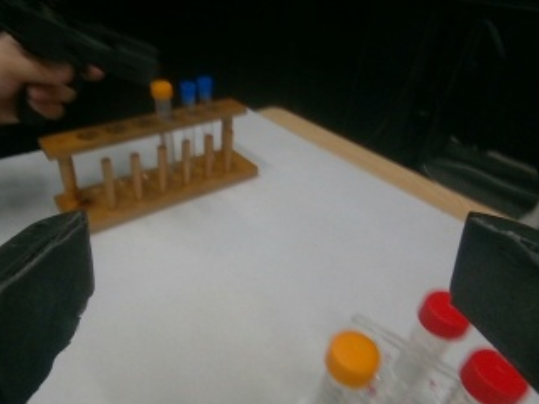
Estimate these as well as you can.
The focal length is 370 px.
Before I do anything, I need to know how wide the orange cap @ (x=351, y=355) is. I need it in inches. Leave out the unit.
0.8
Roughly how far is the blue cap @ (x=187, y=87) from the orange cap @ (x=351, y=355) in the actual scene, in inches? Leave out the unit.
13.2
Of the orange cap @ (x=351, y=355) and the wooden tube rack @ (x=139, y=192), which one is farther from the camera?
wooden tube rack
